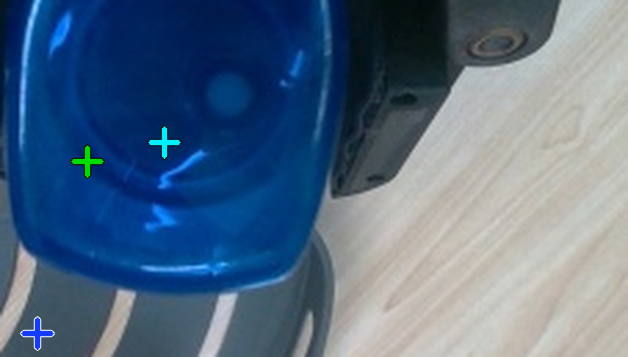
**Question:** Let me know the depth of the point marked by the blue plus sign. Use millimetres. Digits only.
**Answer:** 233

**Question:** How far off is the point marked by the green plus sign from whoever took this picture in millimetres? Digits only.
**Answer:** 81

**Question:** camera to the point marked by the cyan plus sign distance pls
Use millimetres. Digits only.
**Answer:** 83

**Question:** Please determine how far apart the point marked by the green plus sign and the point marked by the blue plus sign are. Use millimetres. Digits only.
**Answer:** 184

